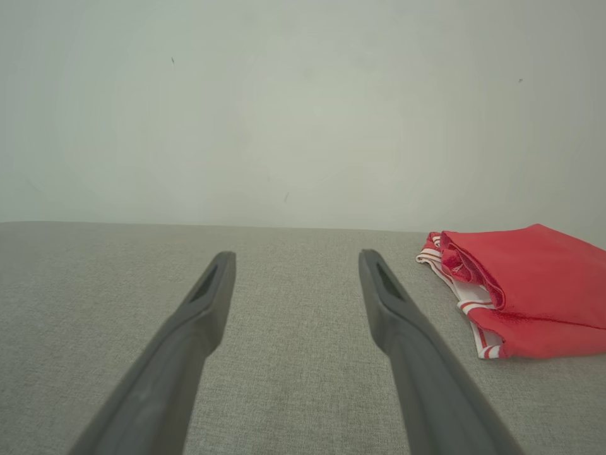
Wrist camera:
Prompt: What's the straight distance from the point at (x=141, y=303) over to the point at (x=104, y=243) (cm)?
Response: 18.2 cm

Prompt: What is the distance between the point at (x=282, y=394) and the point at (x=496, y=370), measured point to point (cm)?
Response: 15.7 cm

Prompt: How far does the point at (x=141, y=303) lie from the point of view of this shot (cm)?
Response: 29.3 cm

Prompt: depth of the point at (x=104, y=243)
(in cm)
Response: 42.3 cm

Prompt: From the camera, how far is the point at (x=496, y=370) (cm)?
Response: 21.4 cm

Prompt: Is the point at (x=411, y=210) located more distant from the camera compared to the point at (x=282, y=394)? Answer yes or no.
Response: yes

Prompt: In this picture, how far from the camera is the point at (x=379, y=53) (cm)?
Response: 50.8 cm

